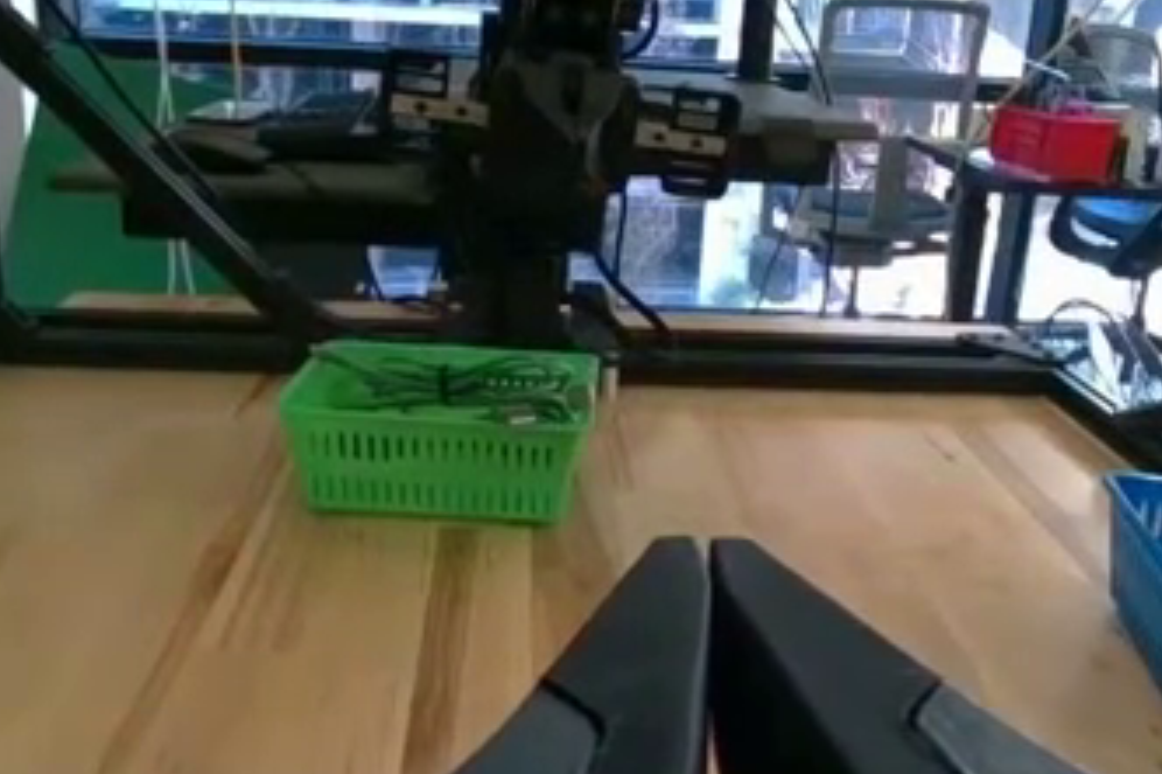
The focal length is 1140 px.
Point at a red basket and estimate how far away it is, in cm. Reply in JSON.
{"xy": [1058, 145], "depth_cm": 227.9}
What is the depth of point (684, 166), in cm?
59.7
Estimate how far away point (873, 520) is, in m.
0.589
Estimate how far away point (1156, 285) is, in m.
3.622
